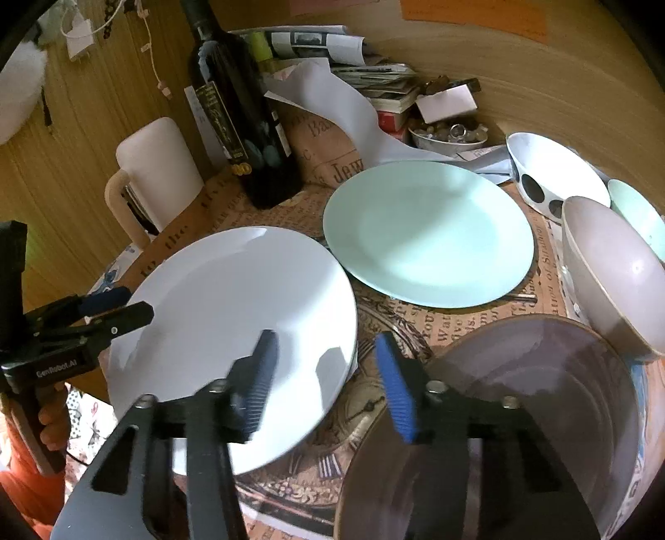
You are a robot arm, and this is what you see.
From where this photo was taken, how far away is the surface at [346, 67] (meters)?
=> 0.218 m
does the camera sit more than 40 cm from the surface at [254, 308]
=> No
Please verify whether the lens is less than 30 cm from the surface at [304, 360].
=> Yes
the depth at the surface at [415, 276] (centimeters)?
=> 17.7 cm
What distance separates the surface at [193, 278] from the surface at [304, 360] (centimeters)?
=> 13.0 cm
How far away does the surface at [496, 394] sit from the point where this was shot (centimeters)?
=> 9.7 cm
